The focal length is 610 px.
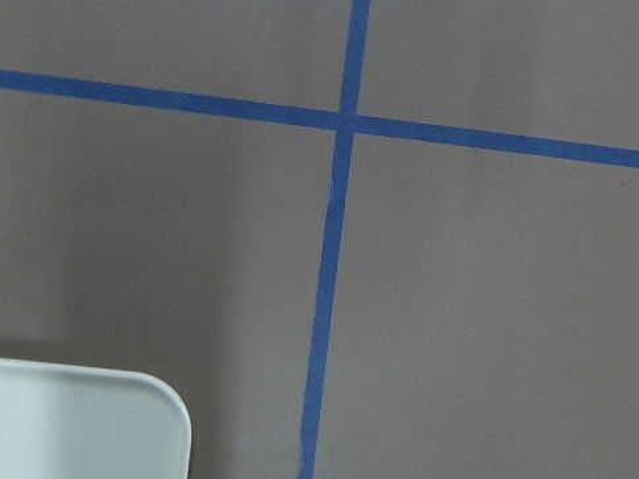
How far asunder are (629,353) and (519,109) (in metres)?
0.158

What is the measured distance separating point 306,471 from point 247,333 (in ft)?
0.286

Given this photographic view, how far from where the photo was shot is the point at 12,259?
0.345m

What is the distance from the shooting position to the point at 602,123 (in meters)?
0.343

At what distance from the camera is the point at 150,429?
0.346 metres

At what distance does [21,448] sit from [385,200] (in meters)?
0.243

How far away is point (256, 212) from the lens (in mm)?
345

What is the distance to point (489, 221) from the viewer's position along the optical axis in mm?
346

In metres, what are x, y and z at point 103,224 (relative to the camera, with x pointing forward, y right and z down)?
(0.345, -0.119, -0.008)

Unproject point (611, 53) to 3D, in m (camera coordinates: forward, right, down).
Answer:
(0.341, 0.170, -0.108)

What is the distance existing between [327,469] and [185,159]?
7.64 inches

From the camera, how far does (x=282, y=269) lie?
34.7 cm

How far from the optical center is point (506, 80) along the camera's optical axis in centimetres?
34.1

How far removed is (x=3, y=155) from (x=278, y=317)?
0.175 metres

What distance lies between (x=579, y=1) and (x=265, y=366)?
0.907 feet

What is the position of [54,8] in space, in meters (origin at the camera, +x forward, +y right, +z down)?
(0.338, -0.144, -0.126)

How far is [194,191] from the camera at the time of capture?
344mm

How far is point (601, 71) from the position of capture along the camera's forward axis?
34.1 cm
